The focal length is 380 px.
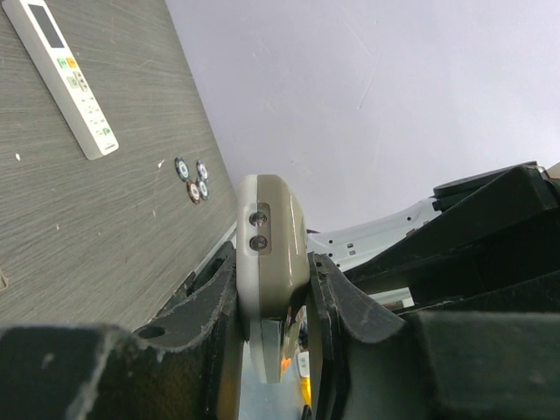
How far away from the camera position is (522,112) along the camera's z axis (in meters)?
0.754

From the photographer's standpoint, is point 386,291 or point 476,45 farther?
point 476,45

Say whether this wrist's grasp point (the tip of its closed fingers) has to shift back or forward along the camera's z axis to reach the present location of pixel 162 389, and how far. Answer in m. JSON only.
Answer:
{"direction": "back", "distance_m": 0.099}

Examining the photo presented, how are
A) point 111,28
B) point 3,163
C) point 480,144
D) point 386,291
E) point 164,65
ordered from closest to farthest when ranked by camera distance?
1. point 386,291
2. point 3,163
3. point 111,28
4. point 164,65
5. point 480,144

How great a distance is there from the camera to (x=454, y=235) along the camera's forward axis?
0.167m

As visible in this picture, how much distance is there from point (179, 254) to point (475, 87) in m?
0.659

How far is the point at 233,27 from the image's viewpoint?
77.2cm

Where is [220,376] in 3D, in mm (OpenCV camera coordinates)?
(-13, 37, 84)

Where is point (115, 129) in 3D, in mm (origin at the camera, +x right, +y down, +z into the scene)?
(-191, -94, 444)

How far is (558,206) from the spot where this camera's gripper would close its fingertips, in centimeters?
11.5

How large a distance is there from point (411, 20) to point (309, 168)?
1.167 ft

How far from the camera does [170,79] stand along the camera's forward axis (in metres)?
0.650

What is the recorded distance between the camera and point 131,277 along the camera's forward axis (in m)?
0.392

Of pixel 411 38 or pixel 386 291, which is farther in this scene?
pixel 411 38

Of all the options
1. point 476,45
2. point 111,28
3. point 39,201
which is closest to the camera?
point 39,201

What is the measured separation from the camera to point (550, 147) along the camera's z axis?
30.14 inches

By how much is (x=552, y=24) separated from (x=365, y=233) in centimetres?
59.3

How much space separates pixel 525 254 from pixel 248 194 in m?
0.128

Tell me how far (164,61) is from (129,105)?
198 mm

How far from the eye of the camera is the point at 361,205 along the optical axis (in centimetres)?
83.9

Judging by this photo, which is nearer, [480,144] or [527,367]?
[527,367]

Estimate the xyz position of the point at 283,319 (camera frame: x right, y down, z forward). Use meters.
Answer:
(0.001, 0.032, 0.109)

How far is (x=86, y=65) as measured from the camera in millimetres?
425

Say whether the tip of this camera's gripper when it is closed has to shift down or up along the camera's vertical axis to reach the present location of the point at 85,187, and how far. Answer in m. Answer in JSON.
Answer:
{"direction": "up", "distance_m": 0.040}

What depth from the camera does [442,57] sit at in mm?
744

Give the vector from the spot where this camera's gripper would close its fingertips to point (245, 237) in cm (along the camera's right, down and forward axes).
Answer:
(-1.0, -1.1, -3.9)

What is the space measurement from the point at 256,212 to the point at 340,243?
1.365ft
